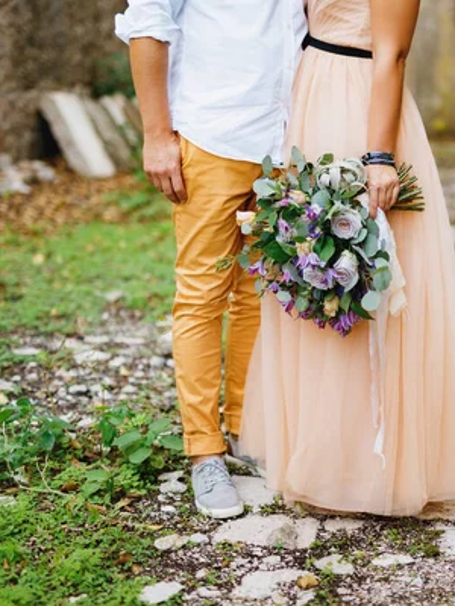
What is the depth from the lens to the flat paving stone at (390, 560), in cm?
254.7
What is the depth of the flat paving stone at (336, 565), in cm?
252.3
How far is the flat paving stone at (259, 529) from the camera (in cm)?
271.3
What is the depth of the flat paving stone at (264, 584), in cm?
243.0
